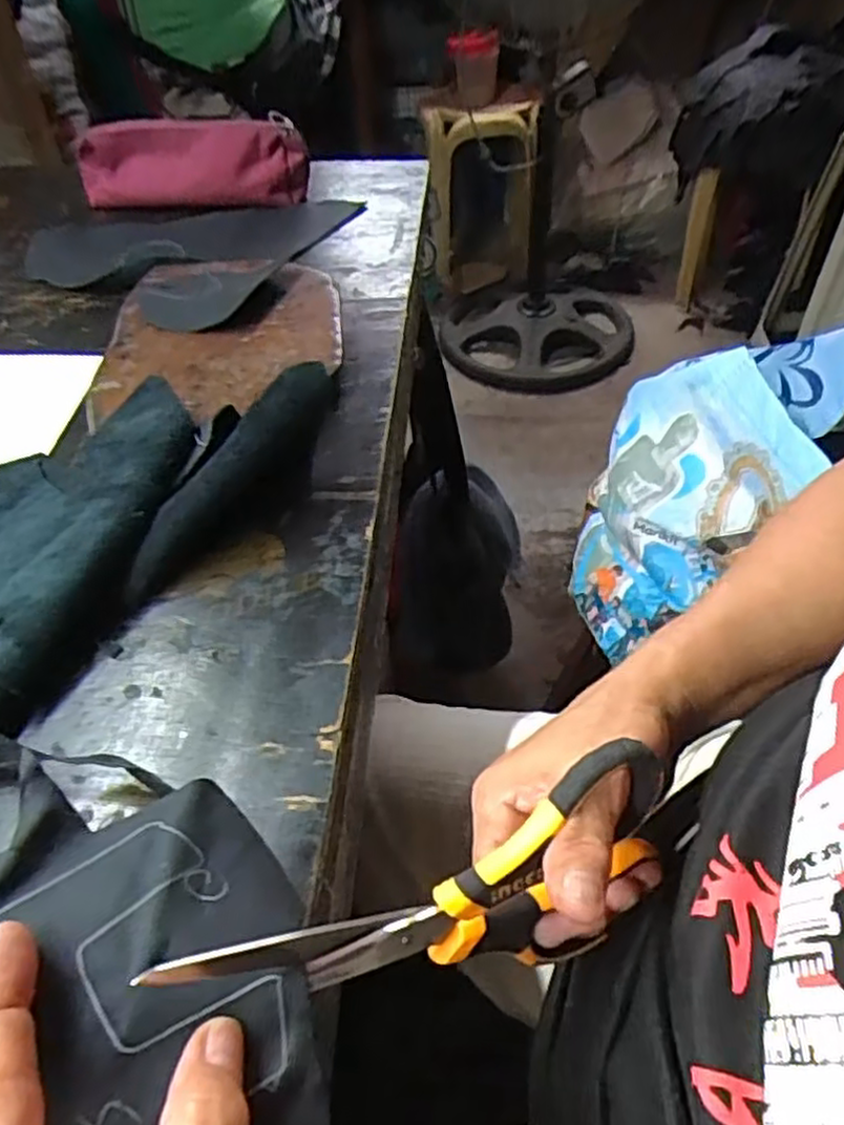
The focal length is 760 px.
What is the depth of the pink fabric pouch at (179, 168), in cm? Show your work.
Endpoints: (76, 165), (309, 161)
Real span ≈ 23.5 cm
Apparent span = √((309 - 76)² + (165 - 161)²) = 233 px
Distance from the camera = focal length × real span / apparent span = 760 × 23.5 / 233 = 76.7 cm
